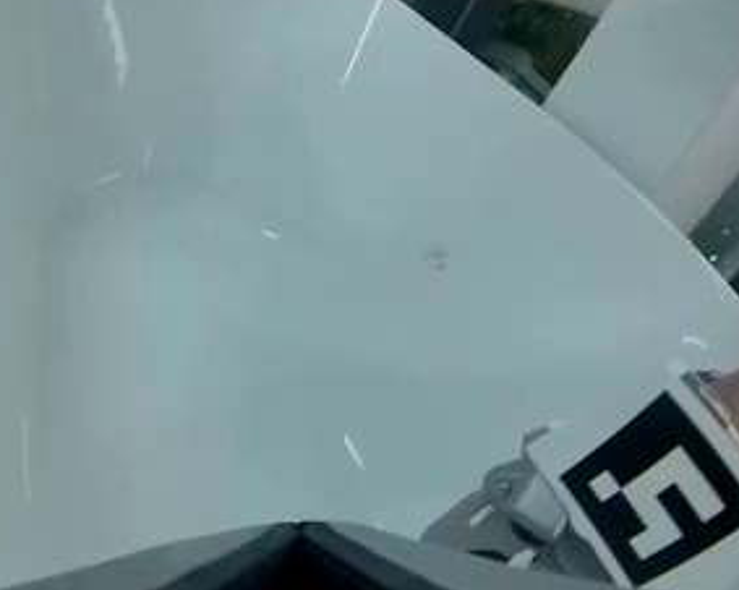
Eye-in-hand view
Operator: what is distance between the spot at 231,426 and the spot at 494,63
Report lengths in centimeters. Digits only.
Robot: 164.9
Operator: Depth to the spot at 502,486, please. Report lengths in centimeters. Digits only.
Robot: 16.0
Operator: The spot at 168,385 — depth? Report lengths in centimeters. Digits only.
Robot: 39.9
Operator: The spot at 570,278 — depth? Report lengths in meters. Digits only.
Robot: 0.374
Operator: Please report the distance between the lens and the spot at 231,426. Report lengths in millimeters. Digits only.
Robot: 400
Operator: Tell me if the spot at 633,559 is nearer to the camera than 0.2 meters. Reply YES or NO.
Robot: YES
